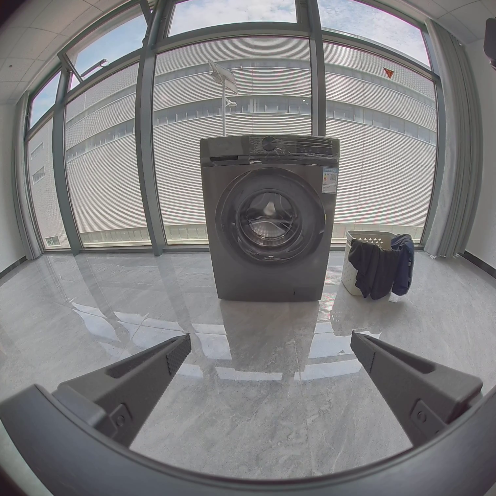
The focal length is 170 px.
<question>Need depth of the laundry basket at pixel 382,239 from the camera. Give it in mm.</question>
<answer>1058 mm</answer>
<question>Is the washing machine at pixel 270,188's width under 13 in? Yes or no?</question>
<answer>no</answer>
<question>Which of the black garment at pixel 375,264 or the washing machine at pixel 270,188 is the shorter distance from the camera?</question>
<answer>the washing machine</answer>
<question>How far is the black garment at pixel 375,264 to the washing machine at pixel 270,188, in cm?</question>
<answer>66.7 cm</answer>
